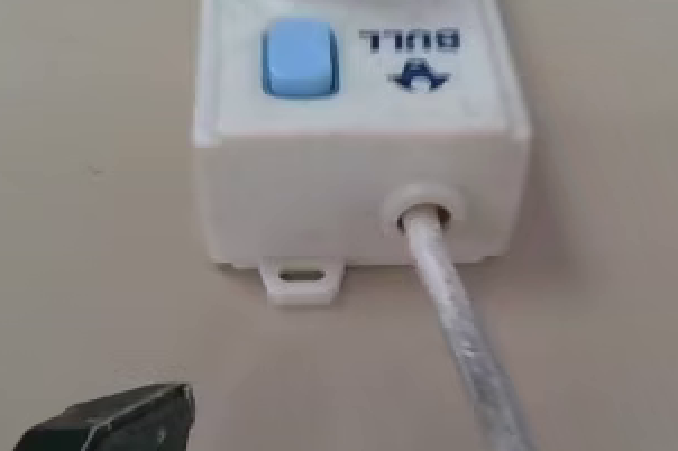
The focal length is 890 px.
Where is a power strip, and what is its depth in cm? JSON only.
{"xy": [360, 104], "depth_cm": 15.3}
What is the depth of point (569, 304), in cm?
17.4
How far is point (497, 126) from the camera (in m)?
0.153
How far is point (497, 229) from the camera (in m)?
0.168
